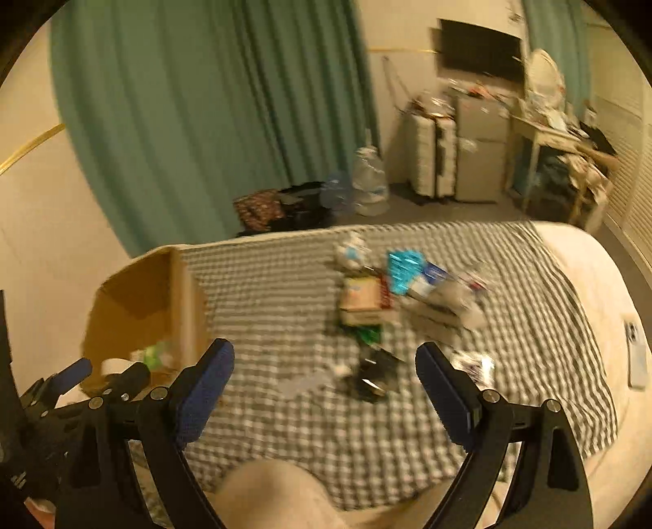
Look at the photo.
Prompt: How far would I have to move to get from pixel <539, 282> to pixel <341, 216> in a straight line (cm)? A rough figure will do.
Response: The real-world distance between pixel <539, 282> and pixel <341, 216> is approximately 140 cm.

Prompt: How far would I have to move to get from pixel <475, 408> to pixel <384, 360> in a straight line (cm)? A rough figure will do.
Response: The real-world distance between pixel <475, 408> and pixel <384, 360> is approximately 27 cm.

Prompt: How far would I have to move to get from pixel <508, 357> to pixel <350, 118> in a straight line (cm)? A rough figure will do.
Response: The real-world distance between pixel <508, 357> and pixel <350, 118> is approximately 191 cm.

Prompt: Distance of pixel <384, 360> from the lens (cm)? A rough figure will do.
Response: The camera is separated from pixel <384, 360> by 32 cm.

Prompt: Which lies at the greater depth: pixel <539, 282> or pixel <350, 118>?
Response: Of the pair pixel <539, 282> and pixel <350, 118>, the one farther out is pixel <350, 118>.

Prompt: How far is pixel <341, 216> from me, looking through this camera (cm)? A rough figure will do.
Response: From the viewpoint of this photo, pixel <341, 216> is 166 cm away.

Prompt: Between pixel <508, 357> and pixel <475, 408>, which is at greater depth?
Response: Comparing how far pixel <508, 357> and pixel <475, 408> are from the camera, the farther is pixel <508, 357>.

Prompt: distance from camera to pixel <151, 311> (cm)? A rough figure will do.
Response: From the lens, pixel <151, 311> is about 47 cm away.

